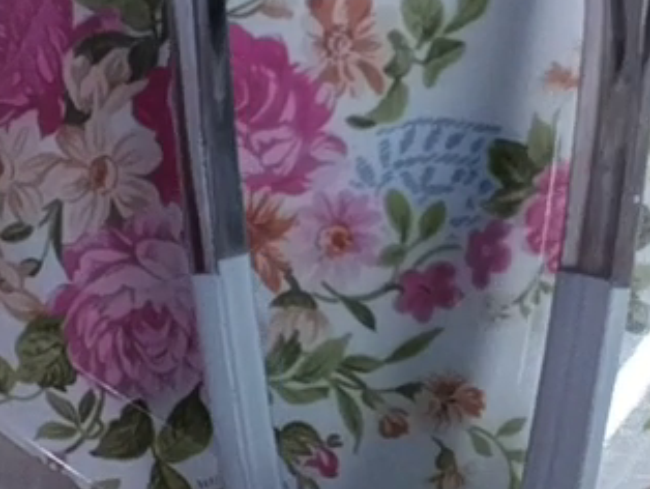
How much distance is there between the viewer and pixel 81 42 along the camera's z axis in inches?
4.37

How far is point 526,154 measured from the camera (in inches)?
4.24

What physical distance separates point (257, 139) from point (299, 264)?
0.78 inches

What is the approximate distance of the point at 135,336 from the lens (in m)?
0.12

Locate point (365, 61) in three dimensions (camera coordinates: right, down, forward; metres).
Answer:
(0.006, -0.028, 0.108)

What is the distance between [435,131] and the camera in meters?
0.11

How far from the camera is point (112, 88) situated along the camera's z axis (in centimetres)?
11.1

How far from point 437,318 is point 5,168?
74mm

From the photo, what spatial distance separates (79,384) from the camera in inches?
4.47

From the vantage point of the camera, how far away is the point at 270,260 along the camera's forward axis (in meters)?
0.11

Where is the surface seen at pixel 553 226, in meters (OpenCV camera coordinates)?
(0.035, -0.002, 0.108)

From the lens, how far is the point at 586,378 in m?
0.08

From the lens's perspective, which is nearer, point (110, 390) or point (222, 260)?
point (222, 260)

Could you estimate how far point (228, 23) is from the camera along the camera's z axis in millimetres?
104

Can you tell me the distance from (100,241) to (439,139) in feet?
0.18

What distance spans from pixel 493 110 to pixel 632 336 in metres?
0.04

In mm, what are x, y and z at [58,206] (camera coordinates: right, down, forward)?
(-43, -6, 113)

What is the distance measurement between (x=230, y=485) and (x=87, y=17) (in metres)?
0.07

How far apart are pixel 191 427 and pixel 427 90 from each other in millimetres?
65
